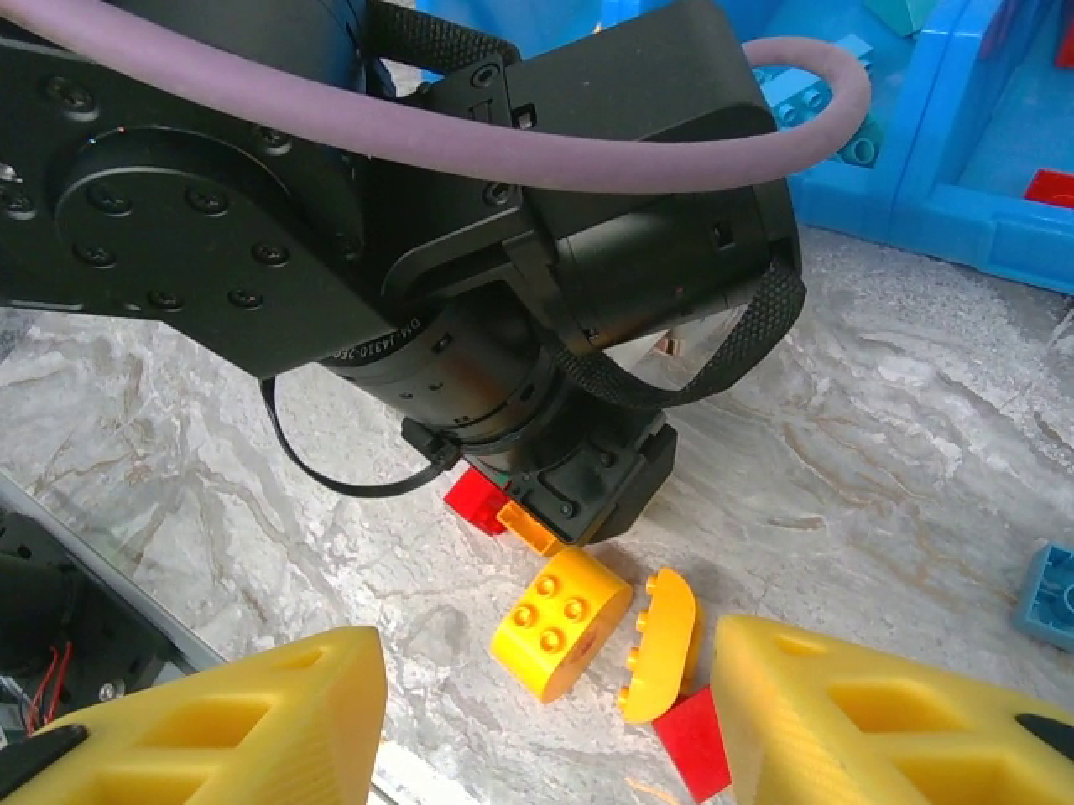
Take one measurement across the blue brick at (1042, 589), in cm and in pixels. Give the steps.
Real span ≈ 3.3 cm
Endpoints: (1042, 549), (1042, 639)
Span in the image = 639 − 549 = 90 px
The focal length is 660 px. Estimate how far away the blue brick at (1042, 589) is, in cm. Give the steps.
Distance from the camera = focal length × real span / span in the image = 660 × 3.3 / 90 = 24.2 cm
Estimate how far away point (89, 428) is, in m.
0.49
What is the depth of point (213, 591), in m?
0.39
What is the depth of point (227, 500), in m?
0.41
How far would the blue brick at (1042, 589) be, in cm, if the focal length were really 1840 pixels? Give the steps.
Distance from the camera = focal length × real span / span in the image = 1840 × 3.3 / 90 = 67.5 cm
